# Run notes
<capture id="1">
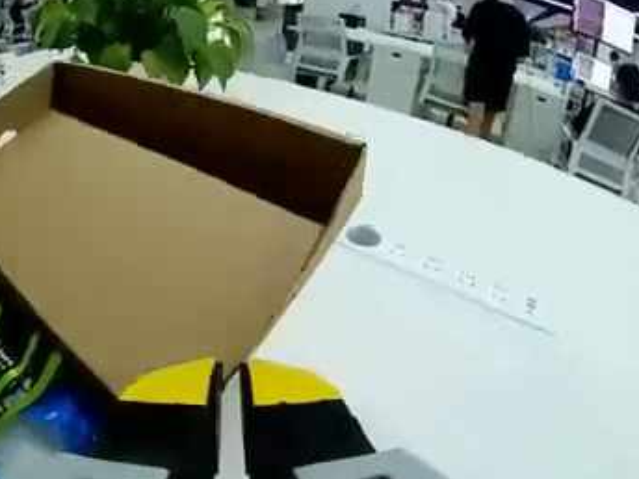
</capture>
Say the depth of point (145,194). It's 22.6cm away.
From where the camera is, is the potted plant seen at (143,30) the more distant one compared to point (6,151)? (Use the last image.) Yep.
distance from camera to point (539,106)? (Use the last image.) Depth: 238.8cm.
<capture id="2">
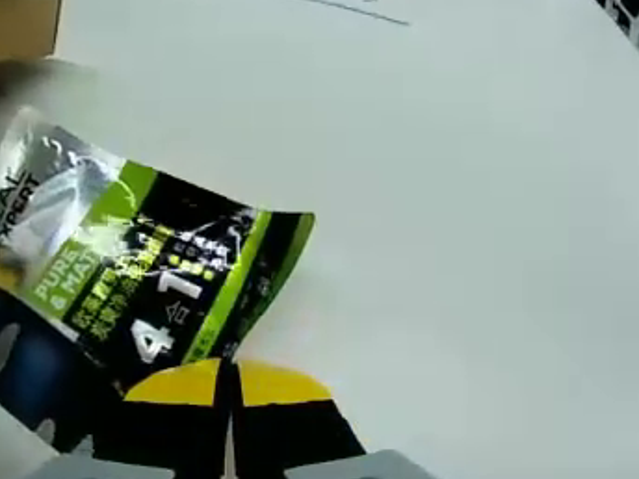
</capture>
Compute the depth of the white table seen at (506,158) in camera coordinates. I'd estimate 21.1cm.
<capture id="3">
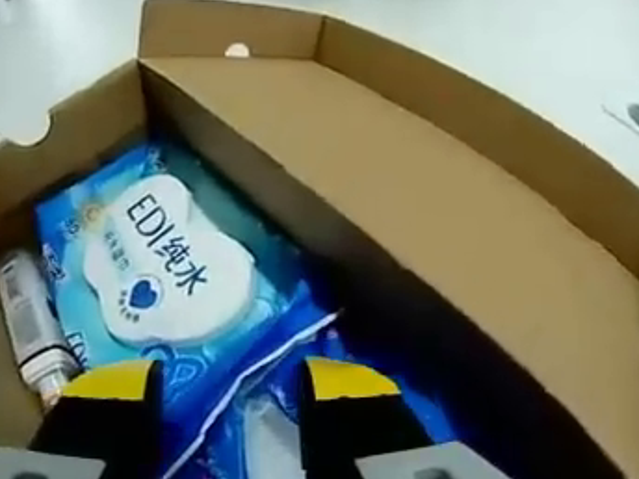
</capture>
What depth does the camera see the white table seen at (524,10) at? Looks like 38.3cm.
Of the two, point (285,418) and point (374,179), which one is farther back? point (374,179)
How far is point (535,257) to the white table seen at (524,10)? About 41.4cm.
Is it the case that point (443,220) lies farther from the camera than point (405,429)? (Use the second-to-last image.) Yep.
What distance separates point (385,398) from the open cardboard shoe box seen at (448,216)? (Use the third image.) The distance is about 7.7cm.
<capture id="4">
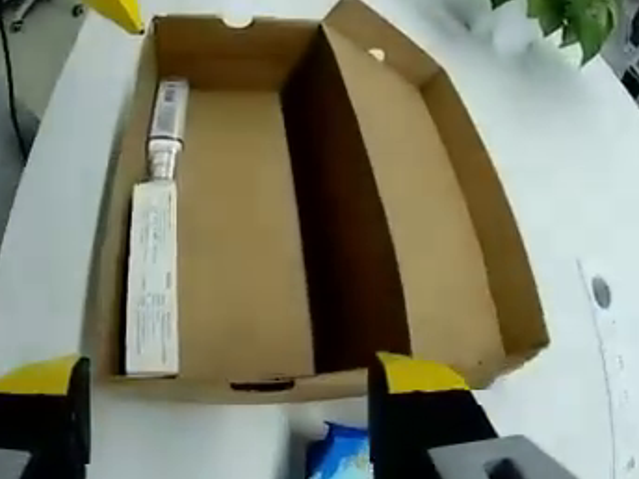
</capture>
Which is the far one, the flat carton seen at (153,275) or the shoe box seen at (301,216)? My answer is the shoe box.
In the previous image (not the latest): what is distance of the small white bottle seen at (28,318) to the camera The depth is 16.1cm.
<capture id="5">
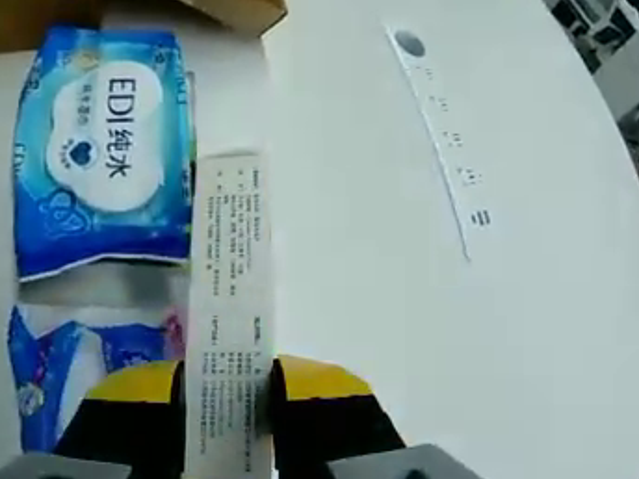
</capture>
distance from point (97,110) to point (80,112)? That's roughly 1.1cm.
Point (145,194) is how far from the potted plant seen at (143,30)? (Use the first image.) Roughly 40.8cm in a straight line.
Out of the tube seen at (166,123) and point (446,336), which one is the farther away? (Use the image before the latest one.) I think the tube seen at (166,123).
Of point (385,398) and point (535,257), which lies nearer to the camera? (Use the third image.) The nearer one is point (385,398).
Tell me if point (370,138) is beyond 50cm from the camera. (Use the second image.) Nope.
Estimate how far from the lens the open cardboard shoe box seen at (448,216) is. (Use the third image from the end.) It's roughly 14.1cm from the lens.
